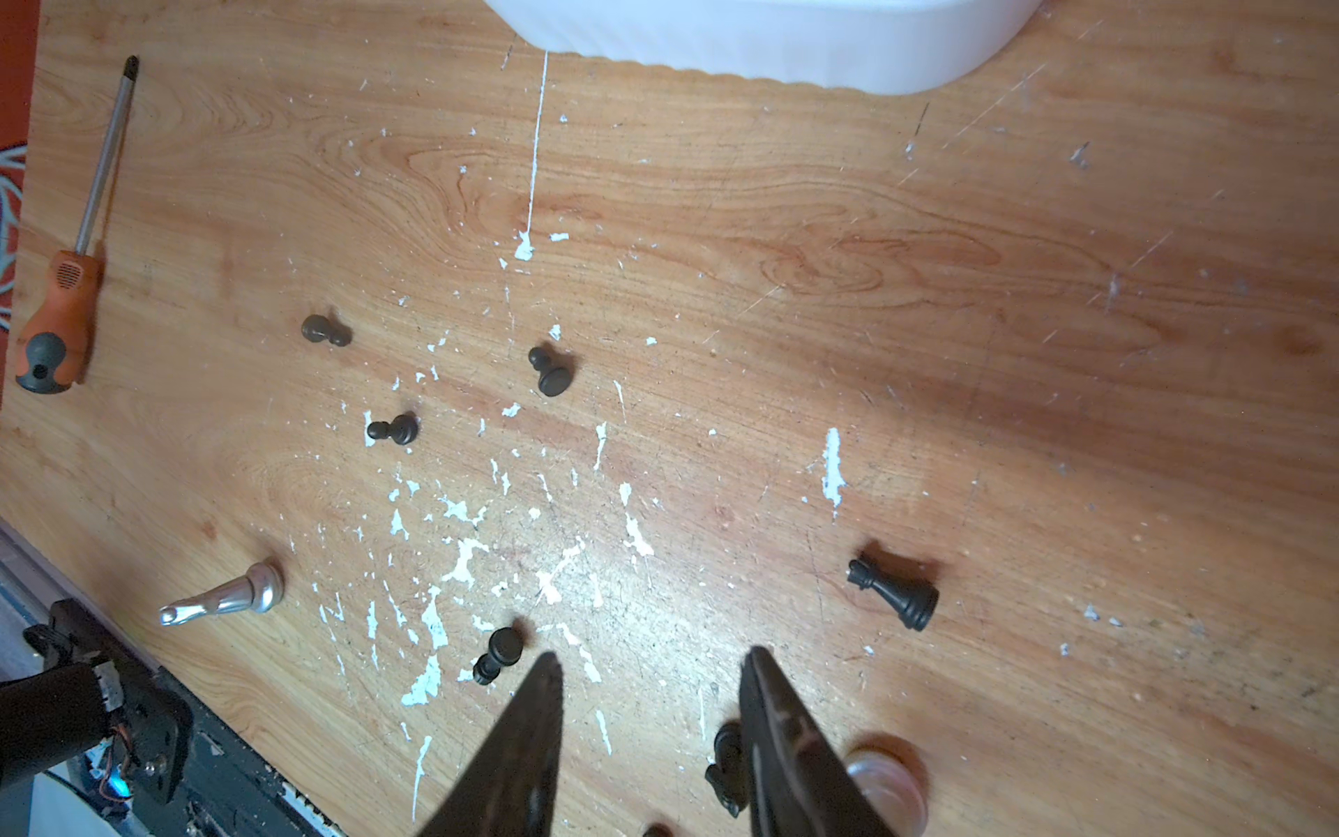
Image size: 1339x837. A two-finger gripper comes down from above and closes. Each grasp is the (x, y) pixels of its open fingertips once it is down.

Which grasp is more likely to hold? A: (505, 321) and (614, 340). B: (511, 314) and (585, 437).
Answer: B

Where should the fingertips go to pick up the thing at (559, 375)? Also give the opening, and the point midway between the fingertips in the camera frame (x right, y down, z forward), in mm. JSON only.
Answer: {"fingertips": [[526, 412], [585, 334]], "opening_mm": 48, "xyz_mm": [-48, -15, 228]}

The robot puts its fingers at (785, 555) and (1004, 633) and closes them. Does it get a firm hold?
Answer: Yes

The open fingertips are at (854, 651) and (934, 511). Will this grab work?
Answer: Yes

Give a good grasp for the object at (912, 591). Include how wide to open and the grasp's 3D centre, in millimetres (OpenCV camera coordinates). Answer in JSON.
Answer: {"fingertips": [[875, 634], [901, 537]], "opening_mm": 36, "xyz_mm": [88, 63, 176]}

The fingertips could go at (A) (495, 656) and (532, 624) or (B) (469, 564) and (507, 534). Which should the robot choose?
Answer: A

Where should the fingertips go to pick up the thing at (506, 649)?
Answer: [[489, 598], [539, 686]]

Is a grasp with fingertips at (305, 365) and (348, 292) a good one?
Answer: Yes

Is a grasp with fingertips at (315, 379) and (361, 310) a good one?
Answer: No

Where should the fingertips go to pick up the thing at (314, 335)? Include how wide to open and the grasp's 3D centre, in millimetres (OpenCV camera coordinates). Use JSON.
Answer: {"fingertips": [[326, 294], [328, 369]], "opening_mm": 43, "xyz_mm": [-198, -43, 284]}

